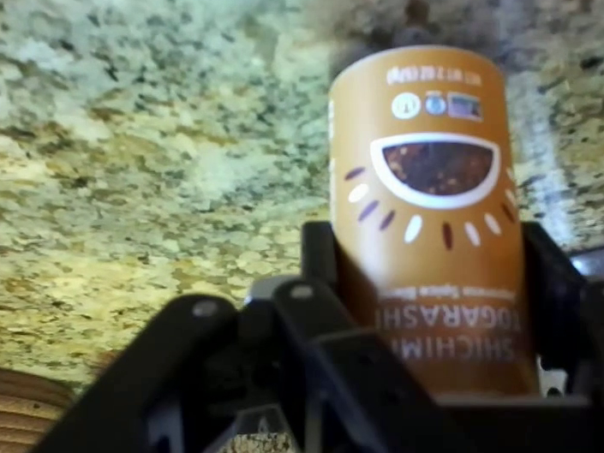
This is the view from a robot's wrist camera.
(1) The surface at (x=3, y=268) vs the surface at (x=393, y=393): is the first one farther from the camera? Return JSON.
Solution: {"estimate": true}
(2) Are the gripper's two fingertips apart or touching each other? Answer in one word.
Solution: Apart
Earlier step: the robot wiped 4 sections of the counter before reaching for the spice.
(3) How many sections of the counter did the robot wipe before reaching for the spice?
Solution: The robot wiped 4 sections of the counter.
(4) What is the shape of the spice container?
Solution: A cylinder
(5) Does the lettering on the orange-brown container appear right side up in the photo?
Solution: No, it's upside down.
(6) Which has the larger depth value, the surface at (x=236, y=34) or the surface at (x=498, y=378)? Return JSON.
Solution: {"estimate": "surface at (x=236, y=34)"}
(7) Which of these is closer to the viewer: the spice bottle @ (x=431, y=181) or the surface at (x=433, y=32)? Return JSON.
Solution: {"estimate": "spice bottle @ (x=431, y=181)"}
